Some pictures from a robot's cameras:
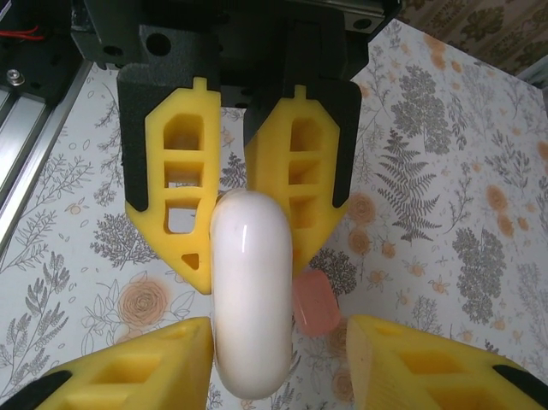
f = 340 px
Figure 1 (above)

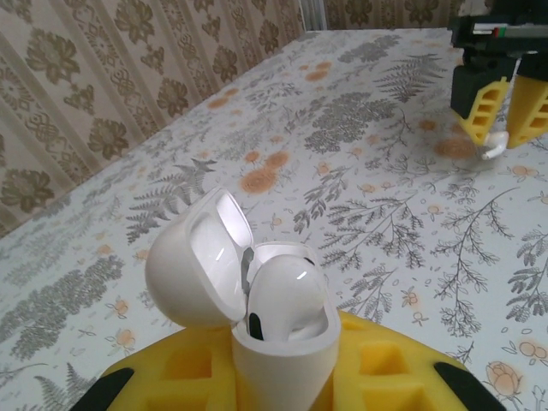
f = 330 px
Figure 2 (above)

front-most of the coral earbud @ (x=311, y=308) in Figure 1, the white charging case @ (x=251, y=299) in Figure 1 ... the white charging case
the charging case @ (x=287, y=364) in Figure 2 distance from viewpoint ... 6 cm
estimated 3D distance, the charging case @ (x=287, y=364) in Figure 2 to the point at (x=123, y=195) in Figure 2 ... 45 cm
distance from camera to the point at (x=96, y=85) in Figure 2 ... 52 cm
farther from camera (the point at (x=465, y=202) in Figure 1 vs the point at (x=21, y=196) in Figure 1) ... the point at (x=465, y=202) in Figure 1
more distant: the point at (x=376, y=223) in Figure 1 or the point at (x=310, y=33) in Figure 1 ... the point at (x=376, y=223) in Figure 1
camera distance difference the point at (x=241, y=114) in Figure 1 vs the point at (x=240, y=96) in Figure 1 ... 24 cm
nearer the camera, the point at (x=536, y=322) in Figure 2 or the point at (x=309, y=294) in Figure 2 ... the point at (x=309, y=294) in Figure 2
